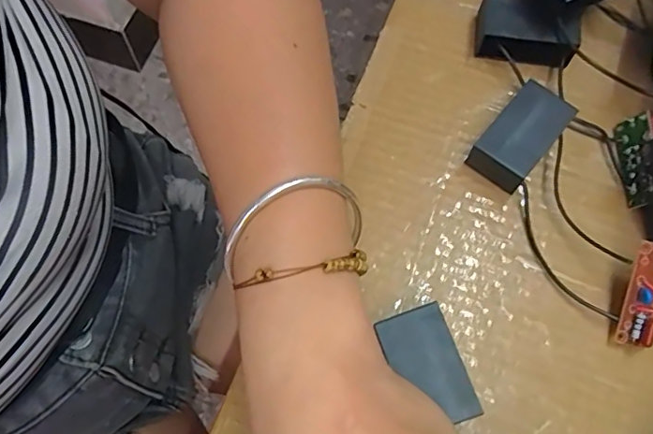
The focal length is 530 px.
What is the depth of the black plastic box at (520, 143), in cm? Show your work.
Edge pixels: (555, 93), (485, 178)
True size: about 5.2 cm
Size in pixels = sqrt((555 - 485)^2 + (178 - 93)^2) = 110 px
Depth = focal length * true size / size in pixels = 530 * 5.2 / 110 = 25.1 cm
